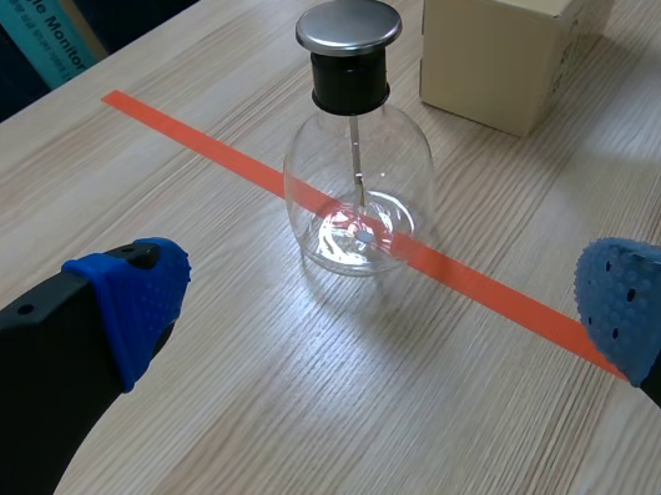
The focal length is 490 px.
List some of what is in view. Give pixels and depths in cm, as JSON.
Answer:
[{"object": "thin rod", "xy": [354, 161], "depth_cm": 26.1}]

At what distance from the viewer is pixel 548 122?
388 millimetres

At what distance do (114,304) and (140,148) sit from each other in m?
0.378

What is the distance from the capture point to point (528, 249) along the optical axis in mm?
319

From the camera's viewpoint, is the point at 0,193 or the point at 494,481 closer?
the point at 494,481

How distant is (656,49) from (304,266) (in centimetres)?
37.8

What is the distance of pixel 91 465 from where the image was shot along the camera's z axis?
273mm

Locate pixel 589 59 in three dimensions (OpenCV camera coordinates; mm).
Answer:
(234, -171, 431)

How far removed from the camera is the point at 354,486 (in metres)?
0.249

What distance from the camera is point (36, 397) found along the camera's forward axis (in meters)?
0.074

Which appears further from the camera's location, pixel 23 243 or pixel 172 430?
pixel 23 243

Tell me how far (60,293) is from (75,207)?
0.359 meters

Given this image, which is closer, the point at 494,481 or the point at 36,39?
the point at 494,481

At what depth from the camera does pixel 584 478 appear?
237mm

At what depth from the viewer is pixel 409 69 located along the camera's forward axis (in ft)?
1.483

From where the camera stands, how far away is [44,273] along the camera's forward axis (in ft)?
1.182

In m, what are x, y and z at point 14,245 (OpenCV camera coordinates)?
(-0.243, -0.002, 0.381)
